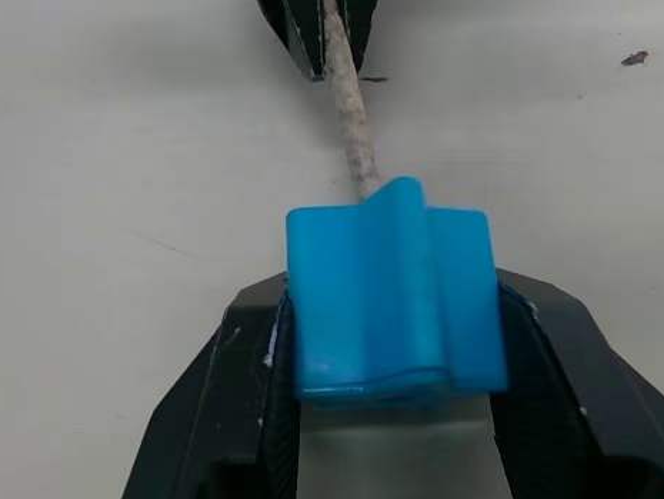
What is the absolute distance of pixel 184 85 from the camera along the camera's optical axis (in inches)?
5.09

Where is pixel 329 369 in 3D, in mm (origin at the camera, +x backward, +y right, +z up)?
(-75, 0, -16)

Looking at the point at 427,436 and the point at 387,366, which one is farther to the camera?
the point at 427,436

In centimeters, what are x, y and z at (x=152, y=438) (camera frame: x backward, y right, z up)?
(-6.2, -2.0, -2.1)

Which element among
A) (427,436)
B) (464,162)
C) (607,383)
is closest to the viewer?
(607,383)

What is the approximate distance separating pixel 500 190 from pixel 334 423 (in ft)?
0.19

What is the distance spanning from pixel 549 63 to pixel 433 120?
0.115 feet

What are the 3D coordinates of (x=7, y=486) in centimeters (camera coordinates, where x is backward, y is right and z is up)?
(-9.2, -5.4, -3.9)

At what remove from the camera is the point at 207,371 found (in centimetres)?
6.8

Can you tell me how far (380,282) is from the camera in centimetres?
7.7

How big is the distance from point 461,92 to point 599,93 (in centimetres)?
3.3

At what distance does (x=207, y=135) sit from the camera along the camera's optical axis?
0.12 metres

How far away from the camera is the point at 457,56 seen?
0.427ft

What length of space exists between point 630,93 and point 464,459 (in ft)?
0.31

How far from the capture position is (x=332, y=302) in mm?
80

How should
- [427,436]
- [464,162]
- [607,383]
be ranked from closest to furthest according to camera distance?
[607,383], [427,436], [464,162]

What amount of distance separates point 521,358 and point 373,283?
22 millimetres

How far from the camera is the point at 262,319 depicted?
74 mm

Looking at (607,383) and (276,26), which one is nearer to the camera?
(607,383)

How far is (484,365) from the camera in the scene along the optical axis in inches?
2.97

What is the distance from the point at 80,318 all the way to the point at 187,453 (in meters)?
0.06

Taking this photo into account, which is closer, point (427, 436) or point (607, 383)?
point (607, 383)

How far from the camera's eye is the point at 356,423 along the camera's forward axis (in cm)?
9.3
